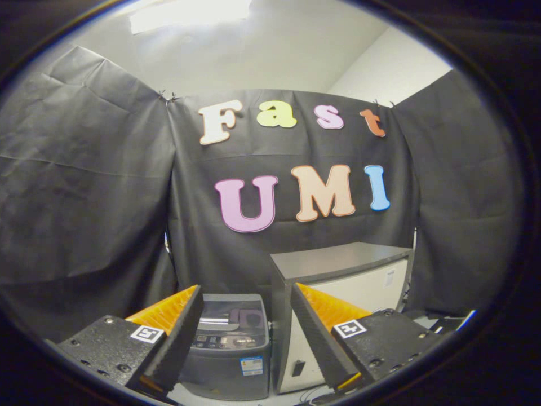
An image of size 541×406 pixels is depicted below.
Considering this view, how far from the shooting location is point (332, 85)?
2.066 metres

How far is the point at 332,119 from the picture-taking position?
102.3cm

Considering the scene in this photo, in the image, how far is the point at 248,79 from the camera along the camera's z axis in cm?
182.1

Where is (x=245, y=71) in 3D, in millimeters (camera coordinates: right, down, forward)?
(-230, -1842, 1685)

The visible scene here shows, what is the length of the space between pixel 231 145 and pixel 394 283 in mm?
950

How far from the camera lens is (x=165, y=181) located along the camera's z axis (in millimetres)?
755

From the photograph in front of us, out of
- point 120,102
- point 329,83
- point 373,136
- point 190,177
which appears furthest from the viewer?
point 329,83

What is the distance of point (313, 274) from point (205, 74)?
7.943 ft

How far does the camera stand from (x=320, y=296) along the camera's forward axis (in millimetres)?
117

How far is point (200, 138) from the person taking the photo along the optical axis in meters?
0.894

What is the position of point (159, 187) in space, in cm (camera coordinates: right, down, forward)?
(-49.0, -8.5, 71.2)

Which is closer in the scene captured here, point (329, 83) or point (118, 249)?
point (118, 249)

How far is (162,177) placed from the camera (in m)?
0.739

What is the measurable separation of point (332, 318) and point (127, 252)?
0.704 metres

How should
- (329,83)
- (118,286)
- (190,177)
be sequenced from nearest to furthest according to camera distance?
(118,286) < (190,177) < (329,83)

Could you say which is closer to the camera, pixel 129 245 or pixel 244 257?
pixel 129 245

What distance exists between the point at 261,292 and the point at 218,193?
607mm

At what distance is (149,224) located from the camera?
2.099 feet

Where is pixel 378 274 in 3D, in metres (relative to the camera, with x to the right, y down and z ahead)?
(0.257, 0.183, 0.347)

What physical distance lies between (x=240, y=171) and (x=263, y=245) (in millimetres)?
422

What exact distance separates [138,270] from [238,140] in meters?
0.844

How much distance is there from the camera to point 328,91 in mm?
2224
